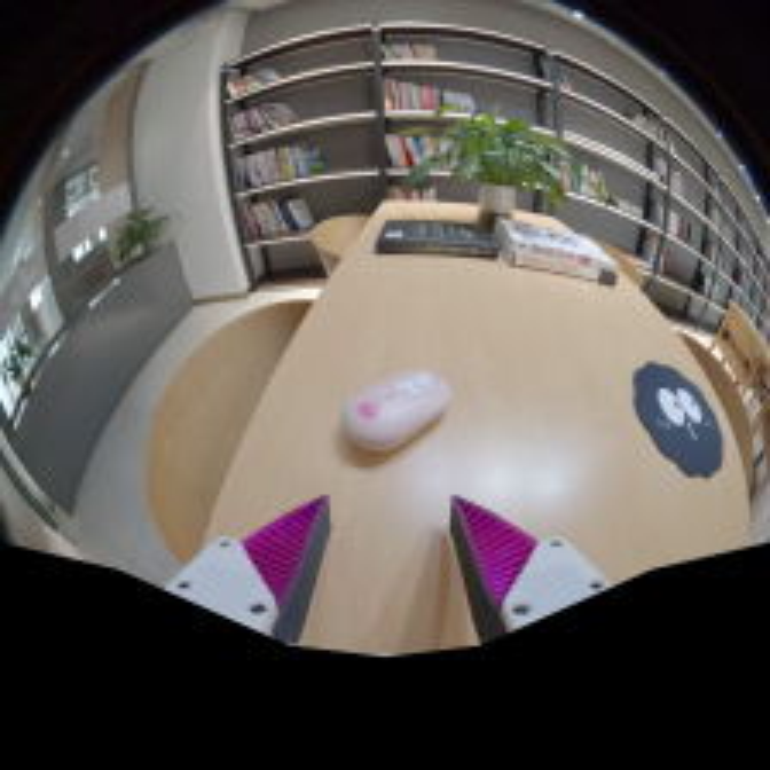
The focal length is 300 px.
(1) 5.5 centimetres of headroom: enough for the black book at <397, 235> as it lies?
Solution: yes
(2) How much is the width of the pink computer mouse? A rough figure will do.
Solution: approximately 6 centimetres
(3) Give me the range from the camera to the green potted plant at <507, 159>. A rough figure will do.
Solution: approximately 47 centimetres
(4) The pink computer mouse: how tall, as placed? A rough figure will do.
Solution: approximately 3 centimetres
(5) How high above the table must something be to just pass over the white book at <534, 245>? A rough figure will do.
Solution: approximately 5 centimetres
